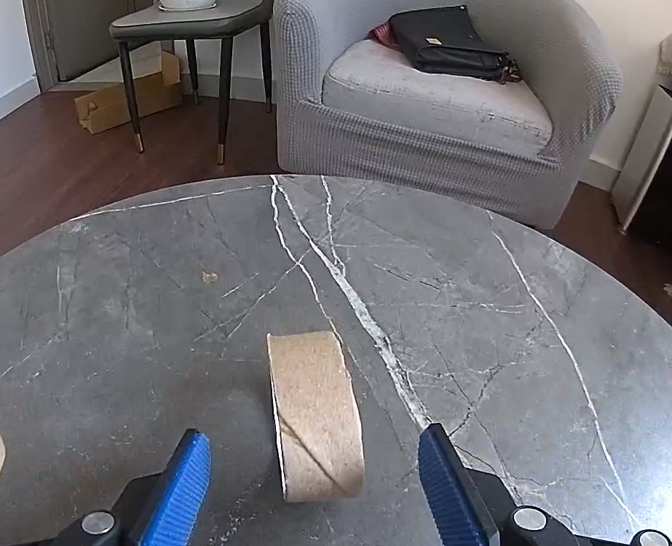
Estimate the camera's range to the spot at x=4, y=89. 1554 mm.
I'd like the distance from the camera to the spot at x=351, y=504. 130 mm.
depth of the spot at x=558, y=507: 131 mm.
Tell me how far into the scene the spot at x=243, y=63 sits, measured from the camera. 1510 mm.
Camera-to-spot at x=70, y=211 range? 1065 mm.
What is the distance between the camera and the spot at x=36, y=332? 166 mm.
